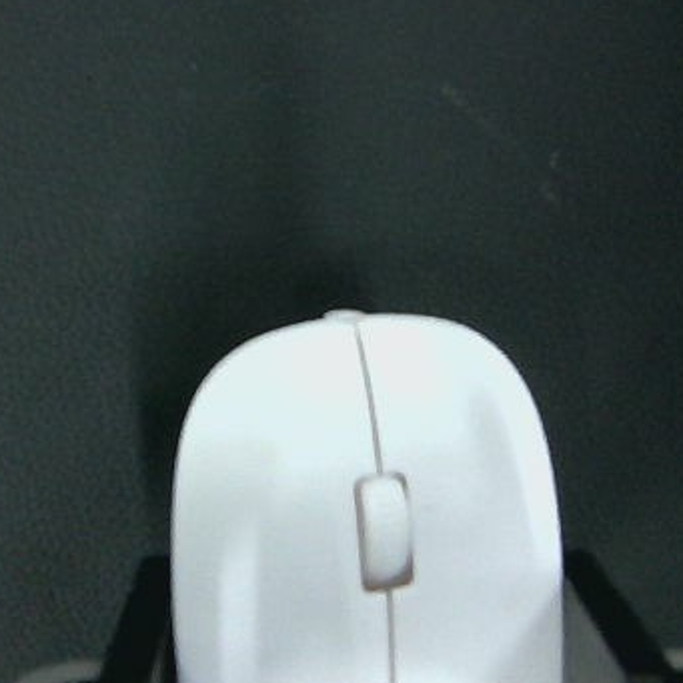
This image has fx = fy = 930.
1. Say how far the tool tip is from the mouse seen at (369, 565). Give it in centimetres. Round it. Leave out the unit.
3
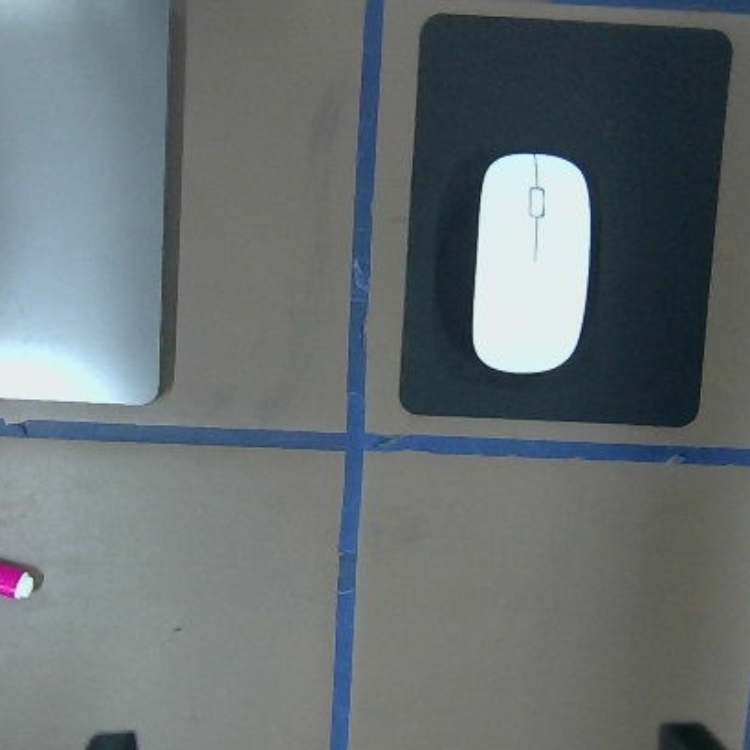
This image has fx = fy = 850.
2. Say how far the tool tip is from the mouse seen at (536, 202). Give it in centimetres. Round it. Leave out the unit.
34
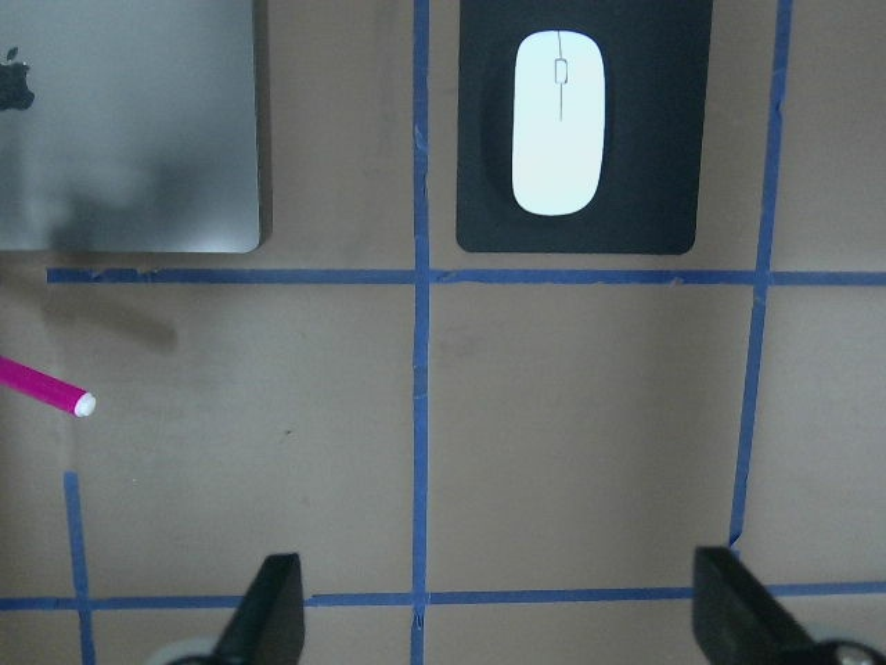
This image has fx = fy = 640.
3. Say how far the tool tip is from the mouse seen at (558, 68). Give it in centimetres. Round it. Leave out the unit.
33
